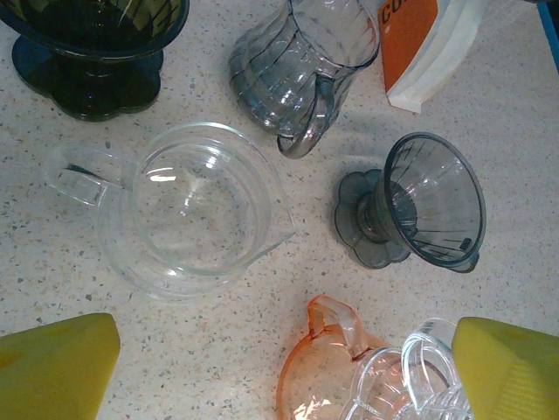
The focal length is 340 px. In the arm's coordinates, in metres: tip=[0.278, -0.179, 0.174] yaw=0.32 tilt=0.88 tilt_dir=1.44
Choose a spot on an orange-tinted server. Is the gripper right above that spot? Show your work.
Orange-tinted server: at (319, 376)
Where the gripper would land: (175, 320)
Offset right in the picture ≈ 0.113 m
Offset up in the picture ≈ -0.043 m
Picture right, in the arm's axes = (cos(yaw), sin(yaw)) = (cos(0.32), sin(0.32)) = (0.949, 0.315)
Picture up, in the arm's axes = (-sin(yaw), cos(yaw)) = (-0.315, 0.949)
Move = offset right · picture right + offset up · picture up = 0.113 · (0.949, 0.315) + (-0.043) · (-0.315, 0.949) = (0.121, -0.005) m
Target = tip + move = (0.278, -0.179) + (0.121, -0.005) = (0.399, -0.184) m
Distance to move = √(0.121² + (-0.005)²) = 0.121 m
Lined up (within 0.02 m)? 0.121 ≥ 0.02, so no
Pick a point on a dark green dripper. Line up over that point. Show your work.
Dark green dripper: at (92, 39)
Where the gripper would land: (175, 320)
Offset right in the picture ≈ -0.080 m
Offset up in the picture ≈ 0.192 m
Picture right, in the arm's axes = (cos(yaw), sin(yaw)) = (cos(0.32), sin(0.32)) = (0.949, 0.315)
Picture up, in the arm's axes = (-sin(yaw), cos(yaw)) = (-0.315, 0.949)
Move = offset right · picture right + offset up · picture up = -0.080 · (0.949, 0.315) + 0.192 · (-0.315, 0.949) = (-0.136, 0.157) m
Target = tip + move = (0.278, -0.179) + (-0.136, 0.157) = (0.142, -0.022) m
Distance to move = √((-0.136)² + 0.157²) = 0.208 m
Lined up before moving (within 0.02 m)? 0.208 ≥ 0.02, so no
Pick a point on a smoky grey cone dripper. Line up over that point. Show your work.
Smoky grey cone dripper: at (432, 206)
Where the gripper would land: (175, 320)
Offset right in the picture ≈ 0.205 m
Offset up in the picture ≈ 0.096 m
Picture right, in the arm's axes = (cos(yaw), sin(yaw)) = (cos(0.32), sin(0.32)) = (0.949, 0.315)
Picture up, in the arm's axes = (-sin(yaw), cos(yaw)) = (-0.315, 0.949)
Move = offset right · picture right + offset up · picture up = 0.205 · (0.949, 0.315) + 0.096 · (-0.315, 0.949) = (0.164, 0.156) m
Target = tip + move = (0.278, -0.179) + (0.164, 0.156) = (0.442, -0.023) m
Distance to move = √(0.164² + 0.156²) = 0.226 m
Lined up before moving (within 0.02 m)? 0.226 ≥ 0.02, so no
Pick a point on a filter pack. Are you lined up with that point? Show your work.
Filter pack: at (417, 39)
Where the gripper would land: (175, 320)
Offset right in the picture ≈ 0.205 m
Offset up in the picture ≈ 0.271 m
Picture right, in the arm's axes = (cos(yaw), sin(yaw)) = (cos(0.32), sin(0.32)) = (0.949, 0.315)
Picture up, in the arm's axes = (-sin(yaw), cos(yaw)) = (-0.315, 0.949)
Move = offset right · picture right + offset up · picture up = 0.205 · (0.949, 0.315) + 0.271 · (-0.315, 0.949) = (0.109, 0.322) m
Target = tip + move = (0.278, -0.179) + (0.109, 0.322) = (0.387, 0.143) m
Distance to move = √(0.109² + 0.322²) = 0.340 m
Lined up (within 0.02 m)? 0.340 ≥ 0.02, so no
